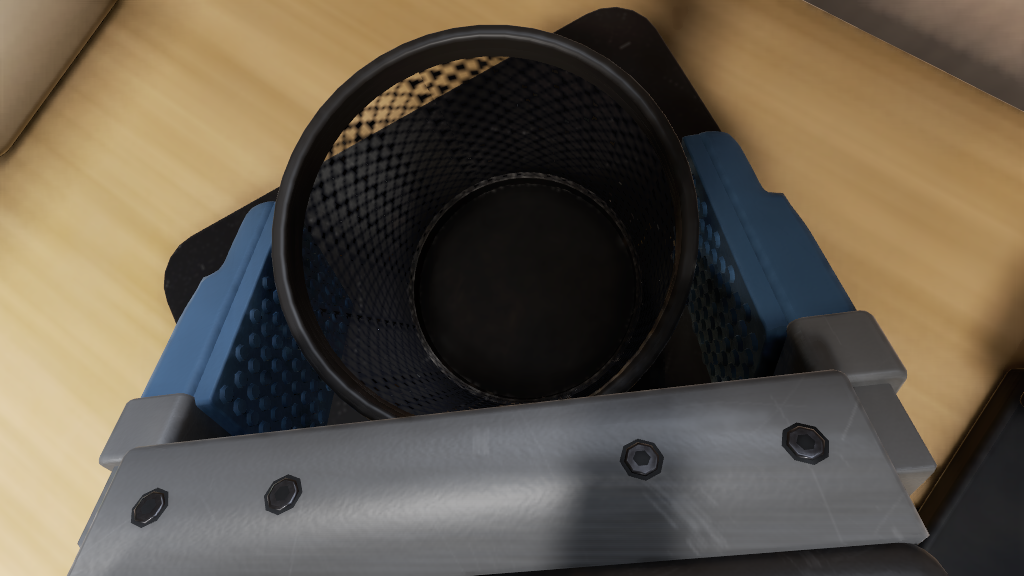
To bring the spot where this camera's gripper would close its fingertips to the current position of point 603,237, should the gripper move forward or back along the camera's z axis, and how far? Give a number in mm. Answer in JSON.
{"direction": "forward", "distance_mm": 63}

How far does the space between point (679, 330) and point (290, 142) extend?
7.13 inches

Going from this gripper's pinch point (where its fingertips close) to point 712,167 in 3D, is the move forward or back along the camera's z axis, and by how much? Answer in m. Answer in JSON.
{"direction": "back", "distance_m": 0.027}

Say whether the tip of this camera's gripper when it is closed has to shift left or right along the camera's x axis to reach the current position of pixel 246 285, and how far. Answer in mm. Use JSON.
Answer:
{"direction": "left", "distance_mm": 47}

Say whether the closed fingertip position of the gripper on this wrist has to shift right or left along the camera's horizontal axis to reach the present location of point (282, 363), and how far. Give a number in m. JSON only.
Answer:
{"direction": "left", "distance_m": 0.042}

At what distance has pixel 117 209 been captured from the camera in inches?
9.57

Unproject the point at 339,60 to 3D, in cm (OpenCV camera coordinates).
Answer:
(-7.6, -10.1, 23.9)

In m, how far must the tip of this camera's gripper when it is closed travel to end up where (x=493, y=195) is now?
0.073

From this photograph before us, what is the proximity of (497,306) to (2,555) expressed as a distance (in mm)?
239

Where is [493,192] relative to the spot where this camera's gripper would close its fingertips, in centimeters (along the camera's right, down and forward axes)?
(-0.3, -2.2, 7.0)

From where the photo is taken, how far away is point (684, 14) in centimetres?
22.2

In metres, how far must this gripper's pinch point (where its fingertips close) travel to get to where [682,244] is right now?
0.049

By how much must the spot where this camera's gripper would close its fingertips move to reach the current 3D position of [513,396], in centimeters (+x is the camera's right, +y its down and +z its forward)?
(0.5, 5.2, 6.0)

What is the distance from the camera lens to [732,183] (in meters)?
0.099

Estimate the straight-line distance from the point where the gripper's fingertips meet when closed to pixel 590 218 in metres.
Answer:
0.073

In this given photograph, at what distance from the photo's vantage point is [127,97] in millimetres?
250

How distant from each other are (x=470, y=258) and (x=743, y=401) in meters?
0.144

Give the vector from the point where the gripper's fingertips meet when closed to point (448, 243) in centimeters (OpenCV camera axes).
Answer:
(-1.9, -0.3, 7.0)

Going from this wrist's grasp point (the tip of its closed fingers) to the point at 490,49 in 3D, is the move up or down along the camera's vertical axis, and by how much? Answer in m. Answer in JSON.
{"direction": "up", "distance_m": 0.035}

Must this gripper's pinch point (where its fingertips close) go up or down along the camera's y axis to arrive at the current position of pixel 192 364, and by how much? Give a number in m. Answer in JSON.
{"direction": "down", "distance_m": 0.027}
